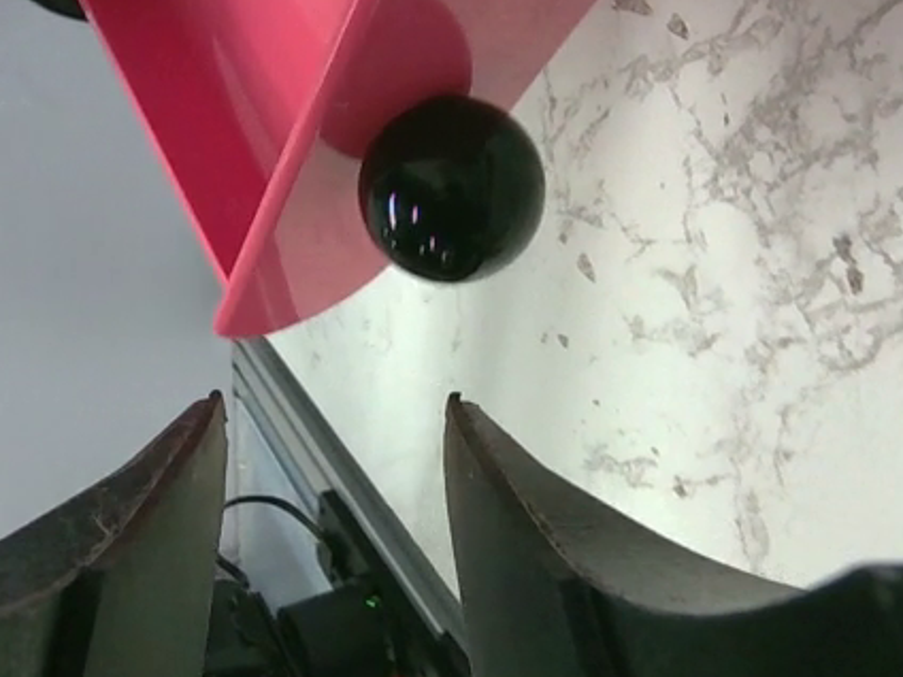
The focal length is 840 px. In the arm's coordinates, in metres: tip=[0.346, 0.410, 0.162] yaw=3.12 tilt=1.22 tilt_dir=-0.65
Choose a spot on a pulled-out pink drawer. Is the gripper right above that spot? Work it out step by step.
Pulled-out pink drawer: at (286, 5)
Spot straight below the gripper: (873, 315)
Gap right in the image ≈ -0.079 m
Gap up in the image ≈ 0.075 m
Image right, in the arm's axes = (cos(yaw), sin(yaw)) = (cos(3.12), sin(3.12)) = (-1.000, 0.022)
Image up, in the arm's axes = (-sin(yaw), cos(yaw)) = (-0.022, -1.000)
Move = gap right × image right + gap up × image up = -0.079 × (-1.000, 0.022) + 0.075 × (-0.022, -1.000) = (0.077, -0.077) m
Goal = tip + move = (0.346, 0.410) + (0.077, -0.077) = (0.423, 0.333) m
Length of the move = √(0.077² + (-0.077)²) = 0.109 m
Lined up (within 0.02 m)? 0.109 ≥ 0.02, so no
